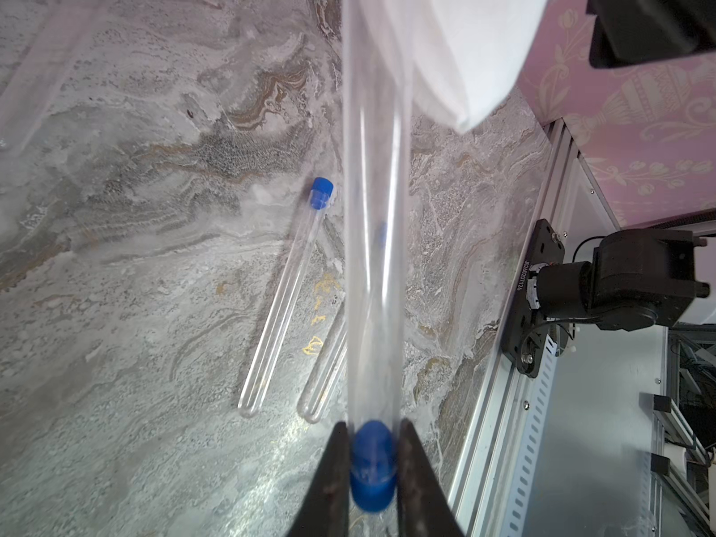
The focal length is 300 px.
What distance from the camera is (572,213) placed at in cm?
48.2

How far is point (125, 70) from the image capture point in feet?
0.601

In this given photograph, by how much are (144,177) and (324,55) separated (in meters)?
0.171

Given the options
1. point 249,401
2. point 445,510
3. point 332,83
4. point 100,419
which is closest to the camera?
point 445,510

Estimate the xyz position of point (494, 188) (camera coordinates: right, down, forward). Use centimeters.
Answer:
(17.3, -9.5, 37.0)

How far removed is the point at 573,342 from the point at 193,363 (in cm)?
49.1

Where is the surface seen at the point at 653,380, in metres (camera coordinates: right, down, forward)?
(0.624, 0.222, 0.605)

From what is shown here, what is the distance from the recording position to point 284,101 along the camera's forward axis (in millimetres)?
234

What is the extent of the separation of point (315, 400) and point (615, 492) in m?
0.550

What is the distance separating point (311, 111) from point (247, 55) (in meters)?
0.056

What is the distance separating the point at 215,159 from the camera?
20.4cm

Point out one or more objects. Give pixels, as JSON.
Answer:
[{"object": "folded white wipe", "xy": [464, 56]}]

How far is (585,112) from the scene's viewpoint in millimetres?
483

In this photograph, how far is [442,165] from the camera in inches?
12.74

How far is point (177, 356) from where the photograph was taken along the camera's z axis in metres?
0.182

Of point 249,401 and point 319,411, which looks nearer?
point 249,401

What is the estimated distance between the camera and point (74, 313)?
0.162 metres

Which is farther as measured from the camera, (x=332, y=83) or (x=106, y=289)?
(x=332, y=83)
